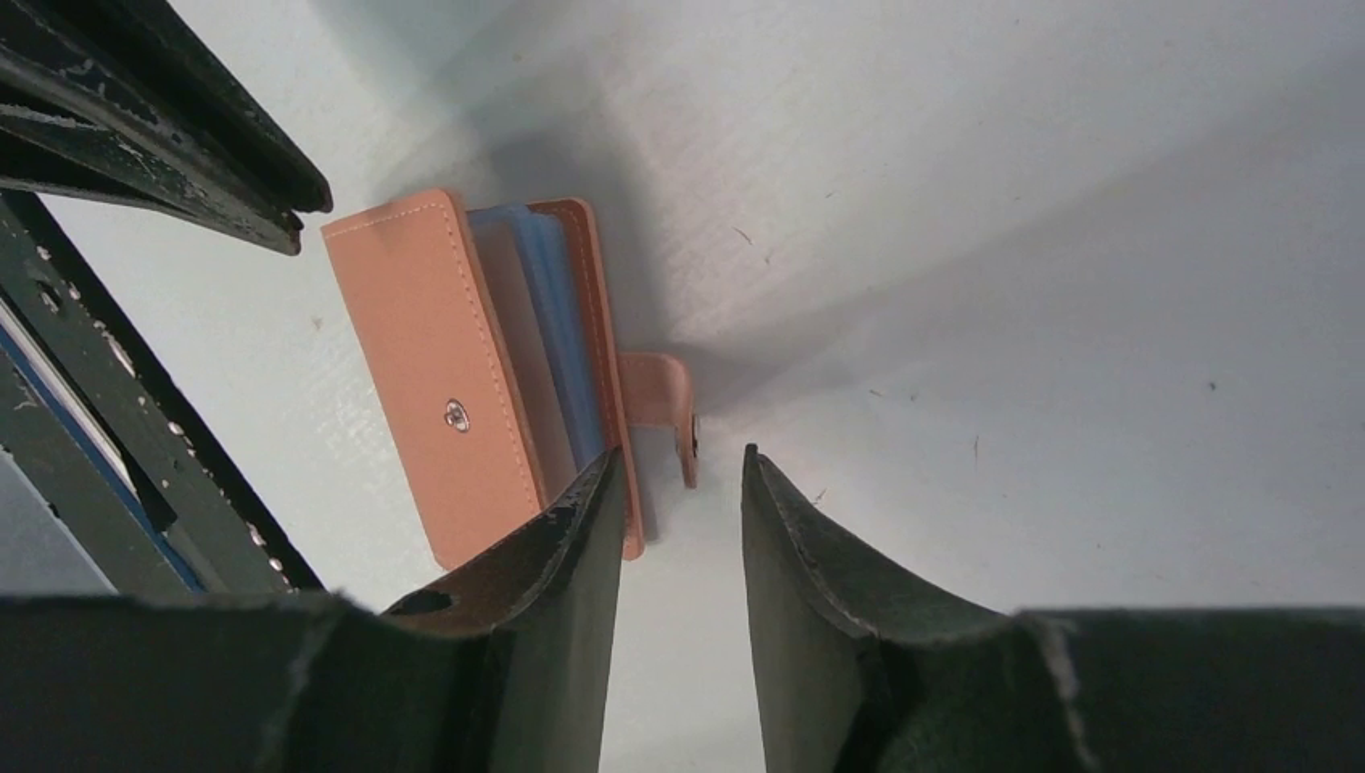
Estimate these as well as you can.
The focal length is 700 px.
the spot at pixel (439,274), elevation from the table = 40 mm
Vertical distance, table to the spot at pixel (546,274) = 16 mm
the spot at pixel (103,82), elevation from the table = 77 mm
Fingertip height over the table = 37 mm
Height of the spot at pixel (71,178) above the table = 69 mm
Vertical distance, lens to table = 159 mm
